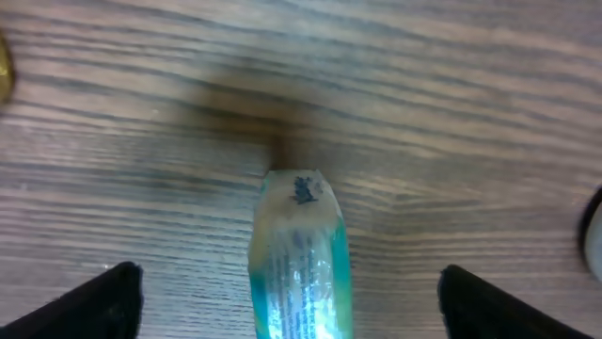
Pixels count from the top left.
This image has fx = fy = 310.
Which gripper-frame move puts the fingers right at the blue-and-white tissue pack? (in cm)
right by 0.1cm, up by 1.5cm, back by 1.1cm
